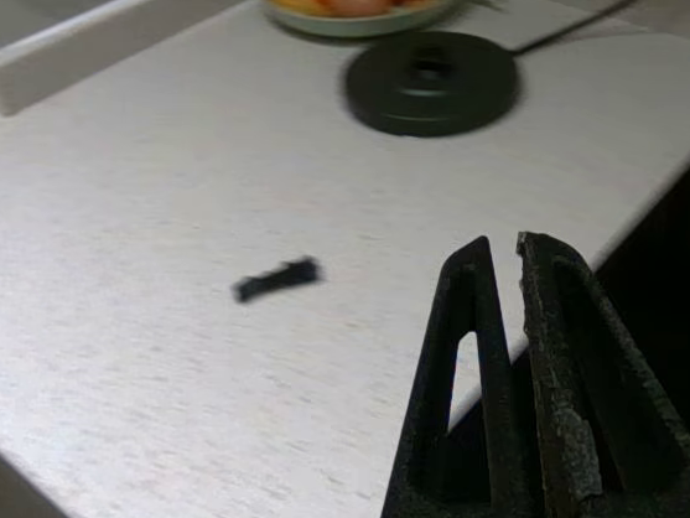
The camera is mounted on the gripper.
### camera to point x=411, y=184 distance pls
roughly 547 mm

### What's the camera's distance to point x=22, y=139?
roughly 641 mm

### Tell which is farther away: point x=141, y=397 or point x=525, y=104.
point x=525, y=104

